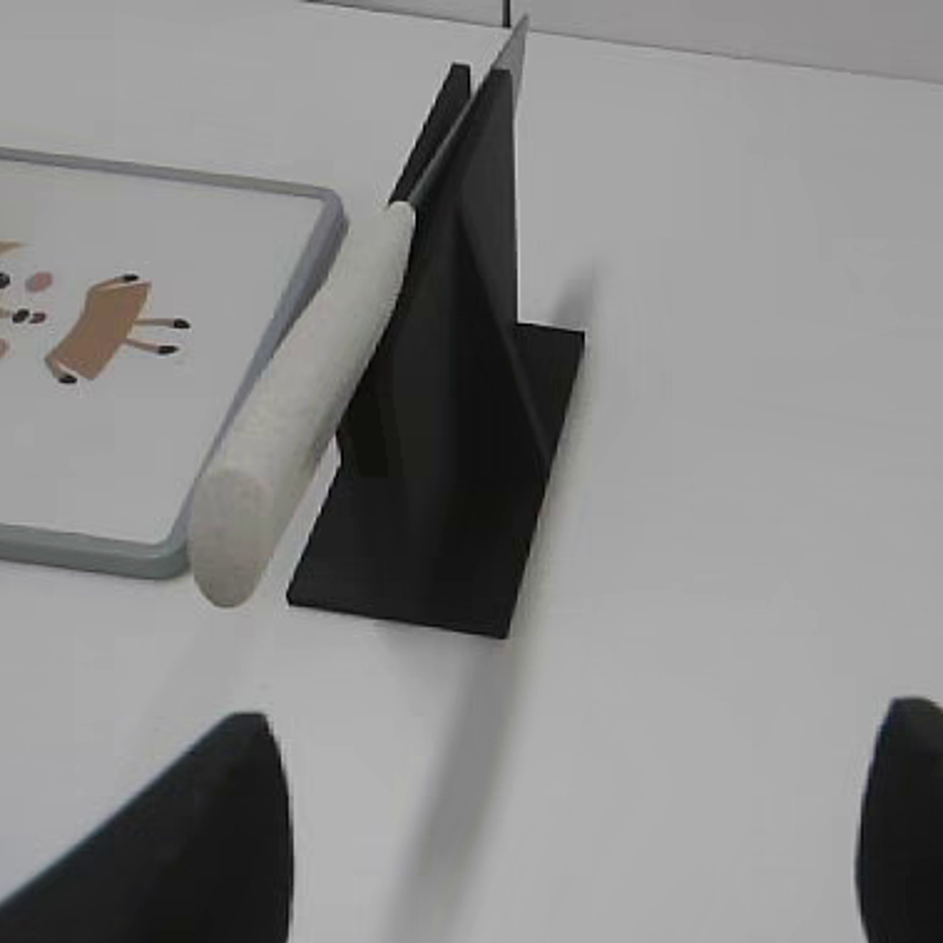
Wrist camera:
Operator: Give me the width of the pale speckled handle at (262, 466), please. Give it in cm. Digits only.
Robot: 2.0
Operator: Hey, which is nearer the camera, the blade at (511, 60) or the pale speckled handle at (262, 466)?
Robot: pale speckled handle
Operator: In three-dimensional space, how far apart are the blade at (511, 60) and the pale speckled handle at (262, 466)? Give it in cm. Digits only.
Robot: 24.9
